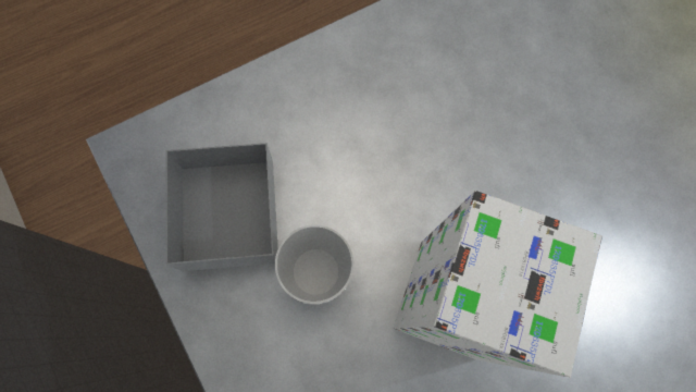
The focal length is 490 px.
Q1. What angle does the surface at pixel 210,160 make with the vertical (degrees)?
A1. 0

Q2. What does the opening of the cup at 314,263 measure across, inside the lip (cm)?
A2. 8.4

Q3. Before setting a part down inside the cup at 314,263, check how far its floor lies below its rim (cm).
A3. 8.1

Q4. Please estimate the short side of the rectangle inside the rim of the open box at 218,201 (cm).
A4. 11.9

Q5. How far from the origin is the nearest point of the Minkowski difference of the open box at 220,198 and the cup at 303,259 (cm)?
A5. 0.5

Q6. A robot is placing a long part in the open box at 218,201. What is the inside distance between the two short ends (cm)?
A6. 13.6

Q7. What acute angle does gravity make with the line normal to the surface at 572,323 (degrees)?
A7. 0

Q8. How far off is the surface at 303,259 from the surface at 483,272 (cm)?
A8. 29.3

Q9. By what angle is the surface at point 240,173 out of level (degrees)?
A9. 0

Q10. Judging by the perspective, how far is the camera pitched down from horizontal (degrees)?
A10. 75

